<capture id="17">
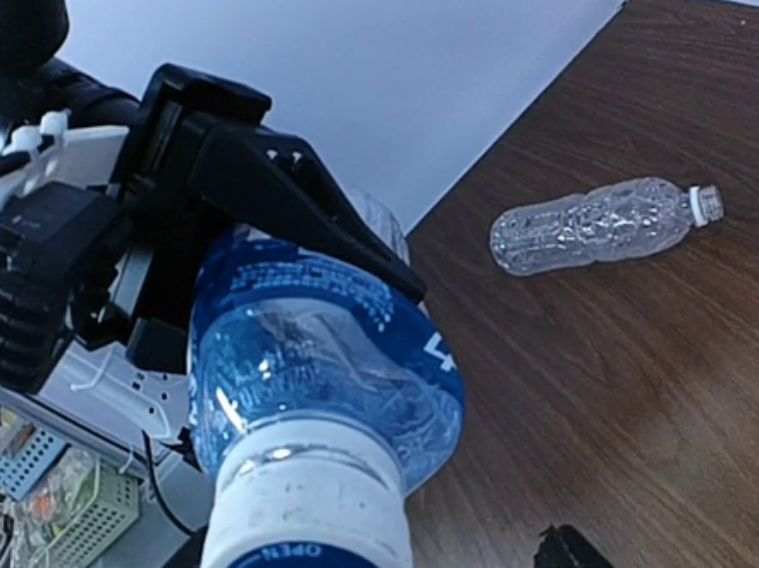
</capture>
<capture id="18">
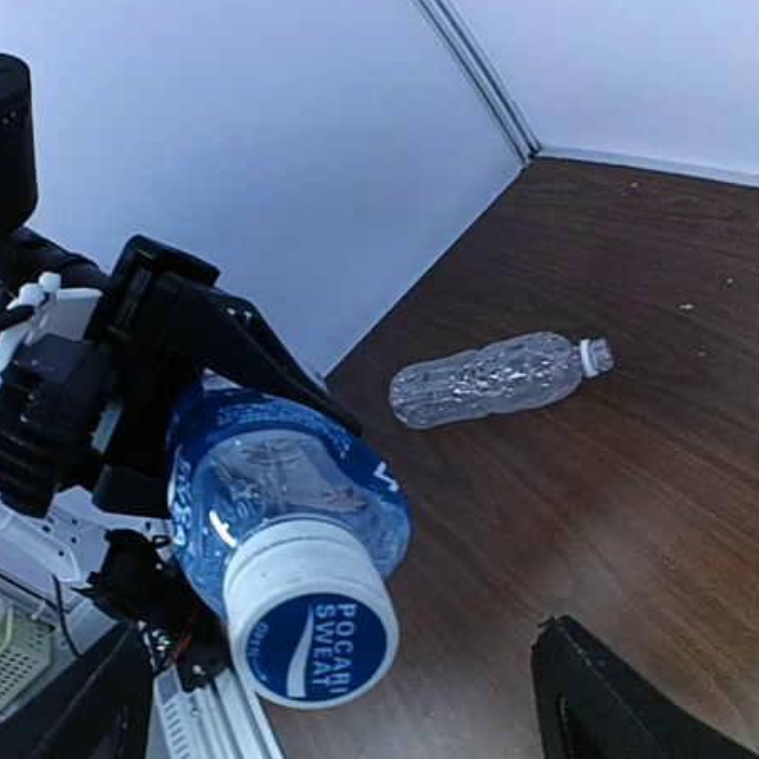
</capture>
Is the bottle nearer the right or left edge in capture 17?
right
